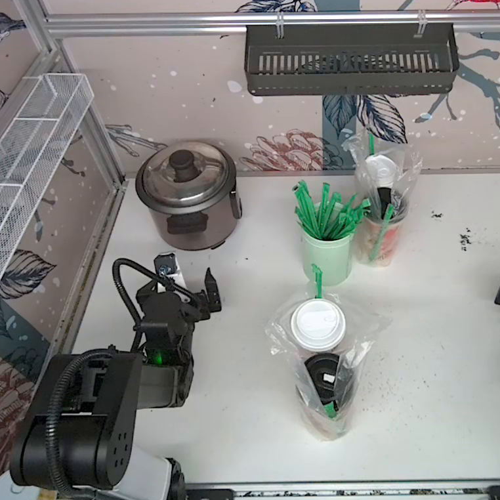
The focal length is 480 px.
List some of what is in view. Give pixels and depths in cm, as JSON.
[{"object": "white lid cup", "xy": [384, 168], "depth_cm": 99.6}, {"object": "clear plastic carrier bag", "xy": [386, 170], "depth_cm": 99.2}, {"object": "green straws bundle", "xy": [330, 218], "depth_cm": 98.0}, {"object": "green straw holder cup", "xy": [333, 256], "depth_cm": 96.4}, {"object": "white wire mesh shelf", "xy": [48, 105], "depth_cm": 93.1}, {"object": "silver rice cooker", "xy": [191, 196], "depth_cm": 93.8}]
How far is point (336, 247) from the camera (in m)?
0.920
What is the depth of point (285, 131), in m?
1.203
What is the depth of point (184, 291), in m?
0.793
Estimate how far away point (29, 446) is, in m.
0.443
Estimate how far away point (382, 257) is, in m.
1.029
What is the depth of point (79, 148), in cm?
114.0
